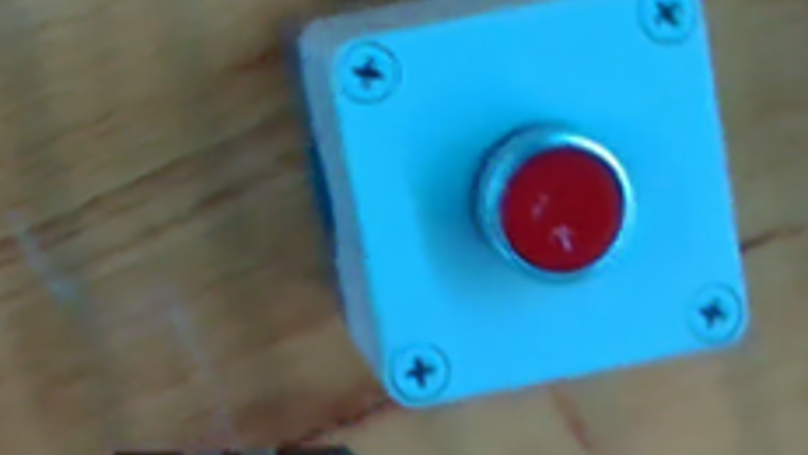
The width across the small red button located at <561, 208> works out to 1 in.
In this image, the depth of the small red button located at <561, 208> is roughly 12 in.
